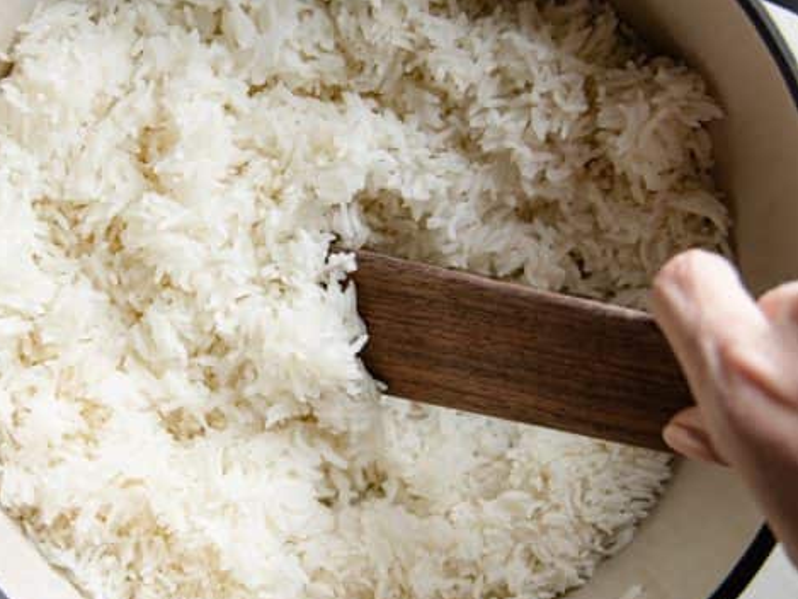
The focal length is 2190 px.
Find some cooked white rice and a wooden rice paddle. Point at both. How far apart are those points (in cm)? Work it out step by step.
Cooked white rice: at (242, 300), depth ≈ 59.0 cm
Wooden rice paddle: at (518, 351), depth ≈ 57.2 cm
Gap across the image ≈ 7.3 cm
Depth gap = 59.0 − 57.2 = 1.8 cm
Distance = √(gap across the image² + depth gap²) = √(7.3² + 1.8²) = 7.5 cm
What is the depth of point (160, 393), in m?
0.592
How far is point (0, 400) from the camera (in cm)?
57.8
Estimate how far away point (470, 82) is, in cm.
59.3
